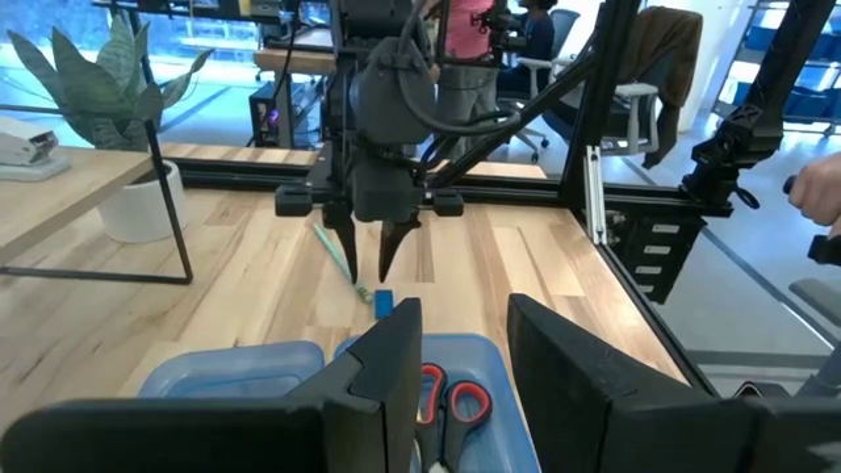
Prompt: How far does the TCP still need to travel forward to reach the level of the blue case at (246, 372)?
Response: 19.7 centimeters

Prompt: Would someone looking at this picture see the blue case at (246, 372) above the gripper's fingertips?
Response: No

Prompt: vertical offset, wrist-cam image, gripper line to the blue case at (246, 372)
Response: 16.8 centimeters down

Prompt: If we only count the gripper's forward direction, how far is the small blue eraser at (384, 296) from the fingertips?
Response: 31.4 centimeters

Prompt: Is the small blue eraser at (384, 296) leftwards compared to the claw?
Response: Yes

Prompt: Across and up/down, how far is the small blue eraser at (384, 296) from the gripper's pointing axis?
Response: 5.5 centimeters left; 15.8 centimeters down

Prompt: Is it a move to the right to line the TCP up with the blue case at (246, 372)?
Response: No

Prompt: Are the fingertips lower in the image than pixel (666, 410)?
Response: No

